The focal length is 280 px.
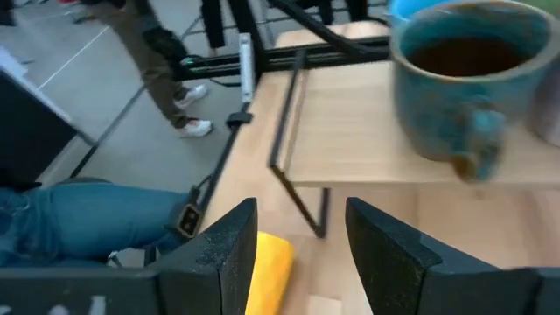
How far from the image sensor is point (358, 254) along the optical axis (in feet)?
0.30

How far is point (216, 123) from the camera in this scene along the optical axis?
194.0 cm

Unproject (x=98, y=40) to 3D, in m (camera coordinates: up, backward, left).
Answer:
(1.574, -3.707, 2.416)

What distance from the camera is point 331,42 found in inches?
23.69

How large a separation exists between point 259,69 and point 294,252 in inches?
18.08

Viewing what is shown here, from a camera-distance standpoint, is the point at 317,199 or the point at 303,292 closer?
the point at 303,292

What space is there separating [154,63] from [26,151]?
1.04 metres

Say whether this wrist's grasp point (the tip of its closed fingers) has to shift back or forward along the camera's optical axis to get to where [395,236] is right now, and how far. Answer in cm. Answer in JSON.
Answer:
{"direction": "back", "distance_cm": 3.6}

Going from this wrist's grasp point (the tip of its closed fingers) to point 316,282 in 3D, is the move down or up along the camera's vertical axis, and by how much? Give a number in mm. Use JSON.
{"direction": "down", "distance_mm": 145}

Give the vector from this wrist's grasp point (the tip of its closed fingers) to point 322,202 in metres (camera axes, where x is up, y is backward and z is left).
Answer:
(-0.049, -0.334, -0.055)

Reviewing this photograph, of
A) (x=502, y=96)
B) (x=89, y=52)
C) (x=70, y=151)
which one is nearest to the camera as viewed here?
(x=502, y=96)

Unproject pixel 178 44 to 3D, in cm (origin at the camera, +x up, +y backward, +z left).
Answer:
(29.4, -72.9, 26.5)

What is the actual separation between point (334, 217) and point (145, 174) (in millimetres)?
1686

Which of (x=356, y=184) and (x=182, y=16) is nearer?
(x=356, y=184)

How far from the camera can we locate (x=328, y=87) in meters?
0.38

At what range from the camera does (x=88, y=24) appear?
404.4 centimetres

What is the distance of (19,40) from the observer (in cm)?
415.7

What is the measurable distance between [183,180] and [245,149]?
4.069 ft

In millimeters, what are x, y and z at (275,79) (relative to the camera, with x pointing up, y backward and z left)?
(189, -679, 11)

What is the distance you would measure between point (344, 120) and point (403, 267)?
0.921 ft

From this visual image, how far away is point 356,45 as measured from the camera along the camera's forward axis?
0.62 metres

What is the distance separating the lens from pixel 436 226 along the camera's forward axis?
0.38 m

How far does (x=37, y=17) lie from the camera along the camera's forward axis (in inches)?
183.48

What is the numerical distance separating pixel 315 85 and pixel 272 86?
296 mm

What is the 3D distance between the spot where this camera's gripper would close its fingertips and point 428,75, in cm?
13.8

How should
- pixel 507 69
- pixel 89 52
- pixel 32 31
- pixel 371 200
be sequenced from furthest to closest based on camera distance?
pixel 32 31 → pixel 89 52 → pixel 371 200 → pixel 507 69
